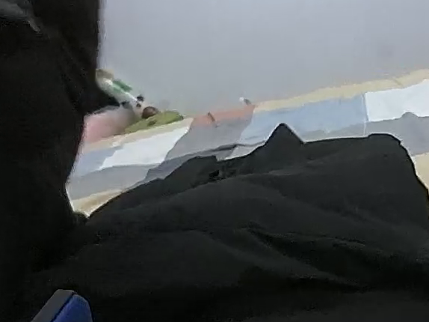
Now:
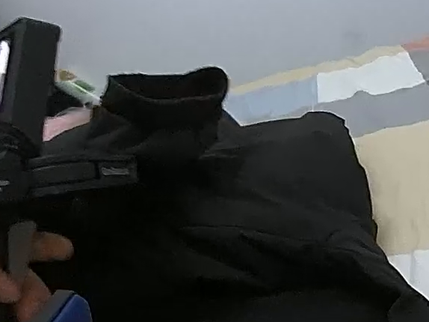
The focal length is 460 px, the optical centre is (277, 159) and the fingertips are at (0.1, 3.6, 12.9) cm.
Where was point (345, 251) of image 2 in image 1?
[426, 259]
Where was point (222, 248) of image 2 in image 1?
[315, 252]
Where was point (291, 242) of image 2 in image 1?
[375, 250]
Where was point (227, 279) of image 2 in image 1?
[318, 279]
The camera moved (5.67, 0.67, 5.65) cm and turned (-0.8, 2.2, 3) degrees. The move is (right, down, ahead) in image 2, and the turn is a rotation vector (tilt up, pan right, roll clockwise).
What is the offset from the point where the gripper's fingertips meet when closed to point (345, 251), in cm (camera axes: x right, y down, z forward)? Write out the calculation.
In image 1: (426, 259)
Lens distortion: too large to triangulate
Depth ~ 28.4 cm
Right of the camera ~ 4.3 cm
Down from the camera ~ 5.8 cm
From the fingertips = (right, down, depth) - fingertips = (4.3, 5.8, 28.4) - (0.1, 3.6, 12.9) = (4.2, 2.2, 15.5) cm
Between the fingers? no
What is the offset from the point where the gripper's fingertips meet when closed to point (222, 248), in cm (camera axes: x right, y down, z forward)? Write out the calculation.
In image 1: (315, 252)
Lens distortion: small
Without the rotation = (315, 252) rotated by (0.8, -2.2, -3) degrees = (302, 243)
Disparity in x = 302 - 222 = 80 px
Pixels from centre = 302 - 277 = 25 px
Depth = (focal length * move right - pixels from centre * move ahead) / disparity = (460 * 5.67 - 25 * 5.65) / 80 = (2608.2 - 141.25) / 80 = 2466.95 / 80 = 30.8 cm
Right of the camera = (x - centre x) * depth / focal length = (222 - 277) * 30.8 / 460 = -3.7 cm
Down from the camera = (y - centre y) * depth / focal length = (248 - 159) * 30.8 / 460 = 6.0 cm
From the fingertips = (right, down, depth) - fingertips = (-3.7, 6.0, 30.8) - (0.1, 3.6, 12.9) = (-3.8, 2.4, 17.9) cm
Between the fingers? no
